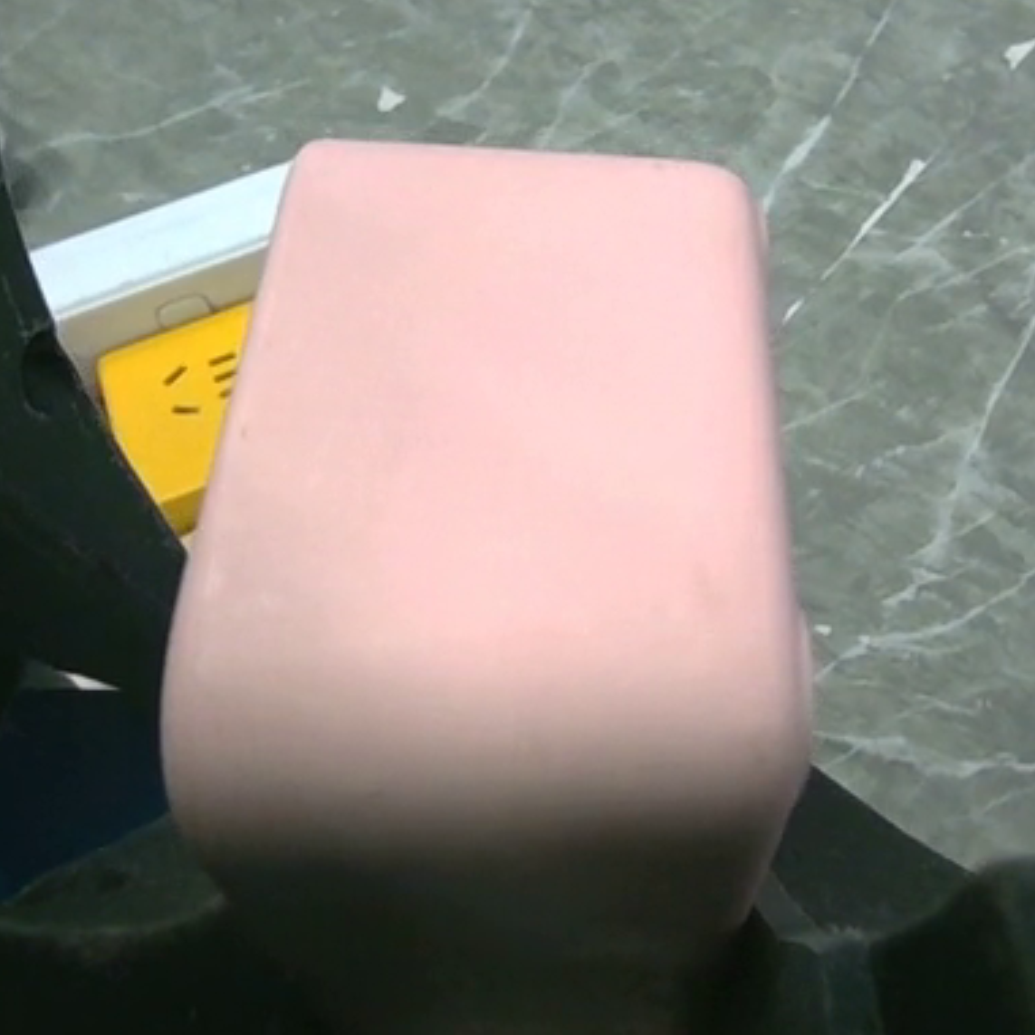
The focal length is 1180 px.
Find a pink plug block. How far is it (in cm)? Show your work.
Location: (484, 740)
Edge pixels: (172, 645), (809, 683)
Span in the image = sqrt((809 - 172)^2 + (683 - 645)^2) = 638 px
Real span ≈ 3.1 cm
Distance from the camera = focal length * real span / span in the image = 1180 * 3.1 / 638 = 5.7 cm
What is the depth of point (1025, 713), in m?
0.369
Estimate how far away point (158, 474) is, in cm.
32.8
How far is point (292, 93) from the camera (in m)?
0.465
